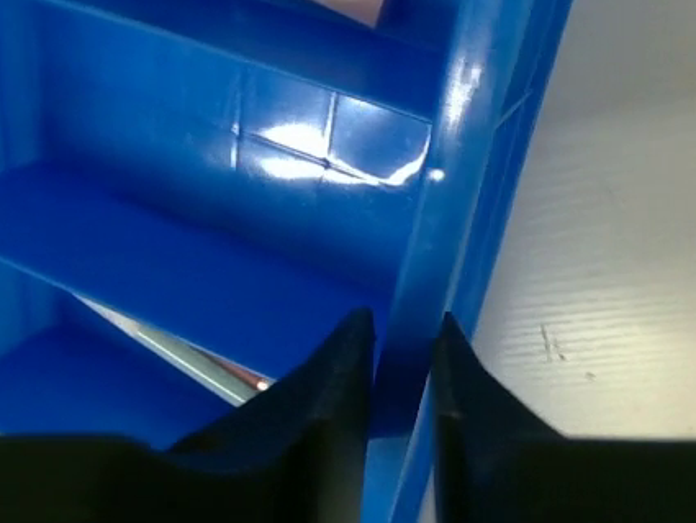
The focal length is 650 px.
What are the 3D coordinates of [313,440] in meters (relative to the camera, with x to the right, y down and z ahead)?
(-0.004, 0.021, 0.078)

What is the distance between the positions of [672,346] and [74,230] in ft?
0.641

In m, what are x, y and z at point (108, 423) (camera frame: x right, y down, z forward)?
(-0.092, 0.063, 0.264)

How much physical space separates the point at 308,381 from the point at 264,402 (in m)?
0.010

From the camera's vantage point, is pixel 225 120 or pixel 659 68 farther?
pixel 225 120

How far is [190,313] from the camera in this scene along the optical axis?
197 mm

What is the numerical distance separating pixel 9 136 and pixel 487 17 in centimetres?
20.6

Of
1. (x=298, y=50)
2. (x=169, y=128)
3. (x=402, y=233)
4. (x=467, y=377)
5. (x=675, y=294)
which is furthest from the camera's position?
(x=169, y=128)

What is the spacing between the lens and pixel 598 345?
0.644 ft

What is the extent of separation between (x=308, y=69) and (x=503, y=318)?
108 mm

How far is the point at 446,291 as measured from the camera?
120 mm

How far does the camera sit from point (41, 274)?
204 millimetres

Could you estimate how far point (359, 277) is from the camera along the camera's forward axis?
0.215 metres

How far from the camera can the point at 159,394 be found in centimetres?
27.6

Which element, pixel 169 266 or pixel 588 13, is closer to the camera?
pixel 588 13

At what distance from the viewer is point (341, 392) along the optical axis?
3.82 inches

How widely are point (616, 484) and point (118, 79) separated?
23.2cm

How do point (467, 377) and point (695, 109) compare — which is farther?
point (695, 109)

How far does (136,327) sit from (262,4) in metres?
0.146

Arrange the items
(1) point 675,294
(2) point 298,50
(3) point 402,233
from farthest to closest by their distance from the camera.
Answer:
(3) point 402,233 > (1) point 675,294 > (2) point 298,50

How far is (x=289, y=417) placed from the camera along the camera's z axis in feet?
0.287

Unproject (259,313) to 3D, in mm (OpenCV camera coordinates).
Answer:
(-26, 16, 200)

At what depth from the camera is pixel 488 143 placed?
10.7 centimetres
